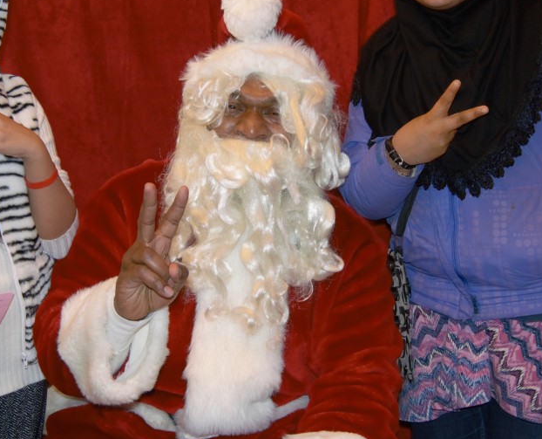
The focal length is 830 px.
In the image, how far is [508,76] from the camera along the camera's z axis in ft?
6.38

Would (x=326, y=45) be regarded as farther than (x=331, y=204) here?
Yes

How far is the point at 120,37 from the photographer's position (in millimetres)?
2618

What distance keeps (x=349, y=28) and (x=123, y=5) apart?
2.34 ft

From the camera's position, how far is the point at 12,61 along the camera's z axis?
2.62 m

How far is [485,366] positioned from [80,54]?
1.54 metres

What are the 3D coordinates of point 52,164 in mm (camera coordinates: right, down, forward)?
(-527, -133, 1988)

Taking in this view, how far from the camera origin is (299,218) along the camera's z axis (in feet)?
6.66

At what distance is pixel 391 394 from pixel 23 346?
2.93ft

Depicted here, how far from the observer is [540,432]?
6.55ft

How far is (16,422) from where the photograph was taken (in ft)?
6.75

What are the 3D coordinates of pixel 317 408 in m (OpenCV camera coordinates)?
(0.10, 0.43, 1.89)

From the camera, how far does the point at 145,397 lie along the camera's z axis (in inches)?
79.6

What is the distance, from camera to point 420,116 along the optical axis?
1934 mm

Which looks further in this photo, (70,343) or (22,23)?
(22,23)

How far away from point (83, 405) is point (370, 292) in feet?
2.61

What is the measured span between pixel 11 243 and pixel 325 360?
31.3 inches

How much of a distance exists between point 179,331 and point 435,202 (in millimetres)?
690

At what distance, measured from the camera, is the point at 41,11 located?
8.47 ft

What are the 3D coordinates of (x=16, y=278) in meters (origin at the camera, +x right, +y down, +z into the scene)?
(-0.61, 0.14, 1.97)

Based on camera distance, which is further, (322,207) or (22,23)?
(22,23)
